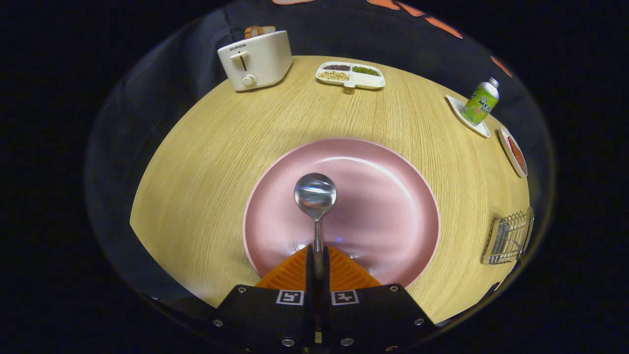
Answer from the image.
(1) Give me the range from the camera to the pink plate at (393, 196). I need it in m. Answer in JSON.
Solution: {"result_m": 0.180}
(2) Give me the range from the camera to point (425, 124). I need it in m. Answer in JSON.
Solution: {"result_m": 0.245}
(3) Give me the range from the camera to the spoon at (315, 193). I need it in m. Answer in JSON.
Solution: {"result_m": 0.154}
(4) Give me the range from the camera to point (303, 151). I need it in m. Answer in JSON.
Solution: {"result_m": 0.185}
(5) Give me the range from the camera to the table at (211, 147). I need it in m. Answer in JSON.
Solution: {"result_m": 0.237}
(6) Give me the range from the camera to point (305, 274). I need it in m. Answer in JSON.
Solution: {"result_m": 0.094}
